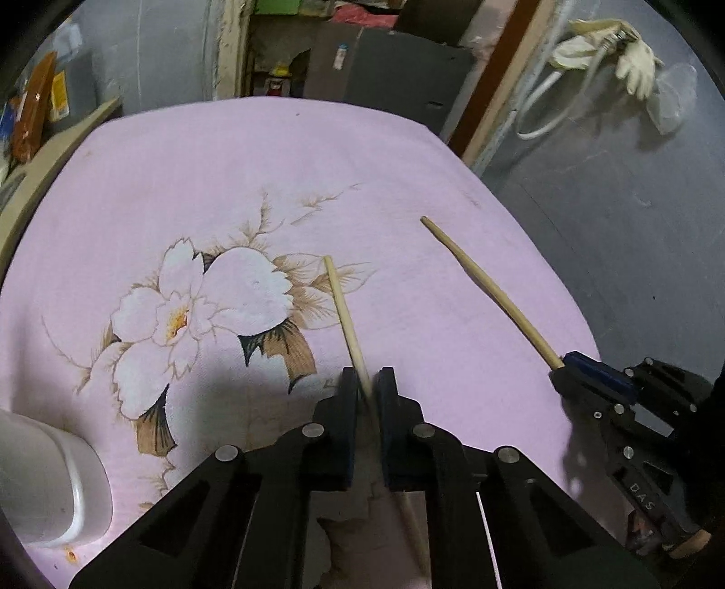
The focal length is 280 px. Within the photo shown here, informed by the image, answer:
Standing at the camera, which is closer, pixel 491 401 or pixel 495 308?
pixel 491 401

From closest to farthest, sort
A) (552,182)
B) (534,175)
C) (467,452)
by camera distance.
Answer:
(467,452) → (552,182) → (534,175)

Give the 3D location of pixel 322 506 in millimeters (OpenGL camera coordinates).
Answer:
(-17, -81, -90)

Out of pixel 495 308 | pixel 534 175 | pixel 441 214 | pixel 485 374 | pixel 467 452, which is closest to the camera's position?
pixel 467 452

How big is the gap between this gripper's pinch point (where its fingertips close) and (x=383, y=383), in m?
0.024

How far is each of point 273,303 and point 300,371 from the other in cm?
3.6

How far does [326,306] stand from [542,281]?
0.177 metres

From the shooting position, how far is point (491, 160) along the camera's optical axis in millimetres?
729

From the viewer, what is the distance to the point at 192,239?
0.442 ft

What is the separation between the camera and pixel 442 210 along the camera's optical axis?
0.677 feet

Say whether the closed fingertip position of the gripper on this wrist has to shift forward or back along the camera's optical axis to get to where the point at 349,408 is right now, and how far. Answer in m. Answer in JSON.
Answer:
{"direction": "back", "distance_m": 0.039}

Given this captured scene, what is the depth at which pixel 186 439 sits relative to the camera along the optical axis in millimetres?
86

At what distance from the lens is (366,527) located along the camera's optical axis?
89 millimetres

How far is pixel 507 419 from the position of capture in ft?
0.420

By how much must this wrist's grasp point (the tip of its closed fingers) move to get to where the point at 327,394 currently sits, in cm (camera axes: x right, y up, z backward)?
(-1.6, -0.4, 1.4)

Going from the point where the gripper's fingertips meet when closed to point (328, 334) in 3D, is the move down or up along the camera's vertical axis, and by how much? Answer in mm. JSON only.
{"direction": "up", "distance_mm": 21}

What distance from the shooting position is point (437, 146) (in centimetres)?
28.7

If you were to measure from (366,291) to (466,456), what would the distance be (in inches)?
3.92

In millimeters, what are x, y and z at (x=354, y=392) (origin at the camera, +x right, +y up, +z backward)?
(-4, -33, -102)

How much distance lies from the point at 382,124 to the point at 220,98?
38.9cm

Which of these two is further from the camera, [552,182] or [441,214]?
[552,182]

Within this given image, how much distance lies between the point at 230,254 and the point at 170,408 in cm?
8.5

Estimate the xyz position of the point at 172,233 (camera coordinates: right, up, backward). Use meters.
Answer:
(-0.114, 0.043, -0.133)

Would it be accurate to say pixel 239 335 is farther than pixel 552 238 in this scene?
No

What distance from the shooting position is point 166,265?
4.83 inches

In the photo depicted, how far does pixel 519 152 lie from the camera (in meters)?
0.684

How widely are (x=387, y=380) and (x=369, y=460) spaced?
37 mm
